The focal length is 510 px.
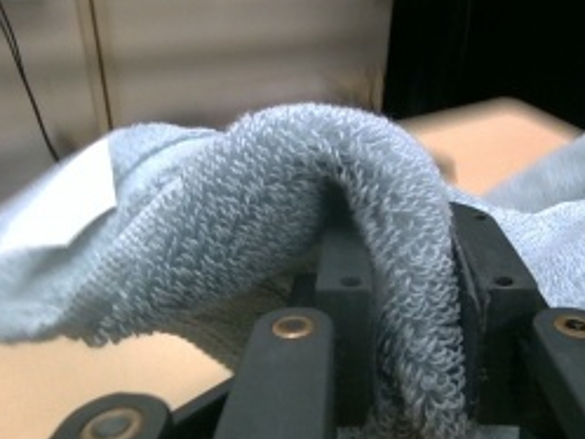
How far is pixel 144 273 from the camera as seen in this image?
4.19 inches

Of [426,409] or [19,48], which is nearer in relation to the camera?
[426,409]

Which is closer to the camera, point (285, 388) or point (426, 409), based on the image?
point (285, 388)

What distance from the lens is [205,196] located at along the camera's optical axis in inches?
3.91

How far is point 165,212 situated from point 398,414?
0.058 m

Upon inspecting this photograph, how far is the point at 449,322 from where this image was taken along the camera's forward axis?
0.085 m

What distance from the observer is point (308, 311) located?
7.5 cm

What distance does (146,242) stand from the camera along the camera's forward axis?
10.5 centimetres

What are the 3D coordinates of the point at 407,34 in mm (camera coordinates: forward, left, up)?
(1444, -335, 539)

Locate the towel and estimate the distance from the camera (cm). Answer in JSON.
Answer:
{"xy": [330, 184], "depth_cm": 9.7}

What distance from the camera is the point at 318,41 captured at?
1.822m

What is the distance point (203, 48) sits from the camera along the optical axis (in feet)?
5.201

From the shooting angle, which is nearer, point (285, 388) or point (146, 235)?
point (285, 388)

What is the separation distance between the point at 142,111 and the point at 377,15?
950 millimetres

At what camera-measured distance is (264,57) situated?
5.665 ft

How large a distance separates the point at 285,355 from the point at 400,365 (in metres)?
0.028

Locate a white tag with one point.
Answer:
(64, 205)

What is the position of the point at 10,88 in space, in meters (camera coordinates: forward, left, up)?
(1.347, 0.689, 0.326)

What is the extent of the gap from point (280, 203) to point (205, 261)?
0.78 inches
